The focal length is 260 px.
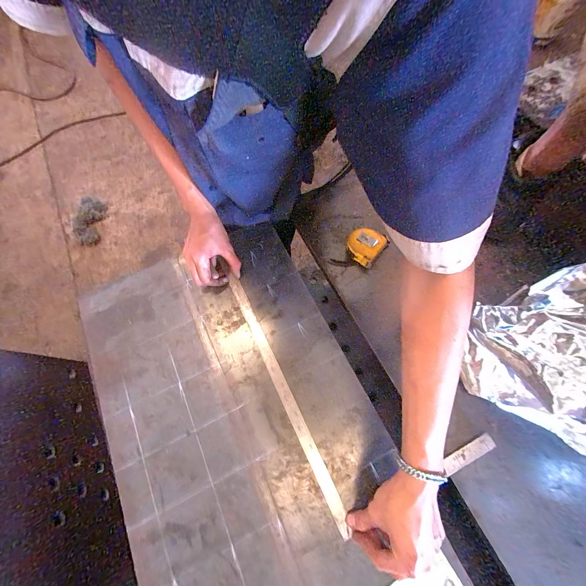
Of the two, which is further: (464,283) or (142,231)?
(142,231)

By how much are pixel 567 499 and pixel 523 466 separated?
67 mm

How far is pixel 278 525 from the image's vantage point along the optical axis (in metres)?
0.364

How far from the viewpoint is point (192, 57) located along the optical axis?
213 millimetres

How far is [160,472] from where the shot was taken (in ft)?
1.281

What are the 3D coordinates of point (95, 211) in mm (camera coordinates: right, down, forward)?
(-1154, -475, 1511)

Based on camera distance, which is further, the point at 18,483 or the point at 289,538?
the point at 18,483

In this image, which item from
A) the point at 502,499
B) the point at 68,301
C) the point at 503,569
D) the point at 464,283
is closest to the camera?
the point at 464,283

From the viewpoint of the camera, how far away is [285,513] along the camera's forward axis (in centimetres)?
36.9

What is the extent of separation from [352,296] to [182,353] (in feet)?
1.059

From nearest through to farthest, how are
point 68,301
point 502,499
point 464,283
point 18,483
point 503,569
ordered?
point 464,283 → point 503,569 → point 502,499 → point 18,483 → point 68,301

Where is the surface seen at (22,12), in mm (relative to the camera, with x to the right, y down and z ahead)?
(-282, -291, 269)

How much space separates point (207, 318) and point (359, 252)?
307 mm

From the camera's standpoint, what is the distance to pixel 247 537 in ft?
1.185

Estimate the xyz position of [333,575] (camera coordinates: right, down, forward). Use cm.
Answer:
(5.4, 37.5, 34.3)

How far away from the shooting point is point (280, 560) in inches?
13.79

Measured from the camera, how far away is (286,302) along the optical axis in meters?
0.482

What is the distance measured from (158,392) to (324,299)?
1.071ft

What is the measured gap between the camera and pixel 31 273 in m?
1.362

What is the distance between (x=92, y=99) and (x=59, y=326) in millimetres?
1658

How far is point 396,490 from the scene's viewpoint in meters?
0.303

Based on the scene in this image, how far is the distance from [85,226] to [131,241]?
0.297 meters

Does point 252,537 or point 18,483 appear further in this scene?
point 18,483
